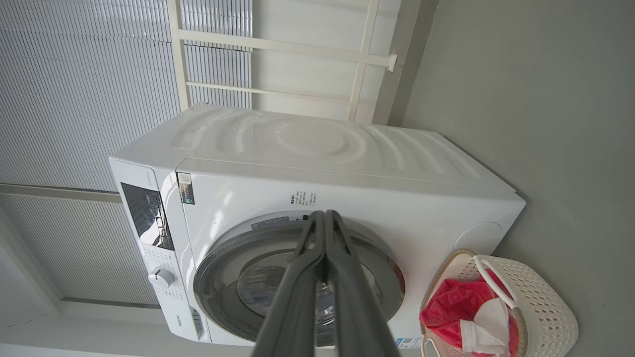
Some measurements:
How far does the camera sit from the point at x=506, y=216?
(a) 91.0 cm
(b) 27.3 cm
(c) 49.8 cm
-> (c)
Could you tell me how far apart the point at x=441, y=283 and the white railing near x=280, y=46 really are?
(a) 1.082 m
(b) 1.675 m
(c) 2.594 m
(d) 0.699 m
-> (a)
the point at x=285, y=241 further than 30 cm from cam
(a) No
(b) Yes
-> (b)
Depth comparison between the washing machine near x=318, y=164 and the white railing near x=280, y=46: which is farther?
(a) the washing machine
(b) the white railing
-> (b)
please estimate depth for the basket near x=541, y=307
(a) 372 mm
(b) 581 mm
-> (a)
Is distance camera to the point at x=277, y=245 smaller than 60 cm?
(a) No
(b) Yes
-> (b)
